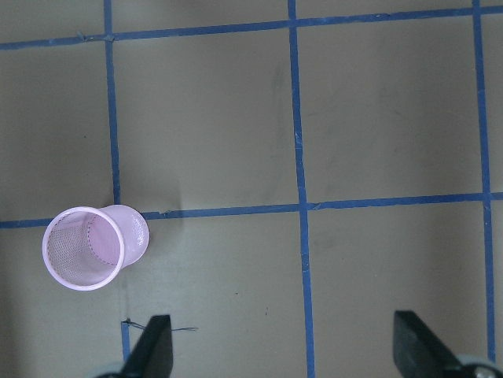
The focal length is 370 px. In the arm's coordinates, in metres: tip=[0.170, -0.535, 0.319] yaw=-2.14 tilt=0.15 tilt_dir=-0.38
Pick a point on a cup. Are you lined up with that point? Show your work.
Cup: pixel (86, 249)
Where the gripper would land: (271, 242)
Gap right in the image ≈ -0.238 m
Gap up in the image ≈ -0.001 m
Image right, in the arm's axes = (cos(yaw), sin(yaw)) = (cos(-2.14), sin(-2.14)) = (-0.539, -0.842)
Image up, in the arm's axes = (-sin(yaw), cos(yaw)) = (0.842, -0.539)
Move = gap right × image right + gap up × image up = -0.238 × (-0.539, -0.842) + (-0.001) × (0.842, -0.539) = (0.127, 0.201) m
New position = tip + move = (0.170, -0.535) + (0.127, 0.201) = (0.297, -0.334) m
Distance to move = √(0.127² + 0.201²) = 0.238 m
Lined up (within 0.02 m)? 0.238 ≥ 0.02, so no
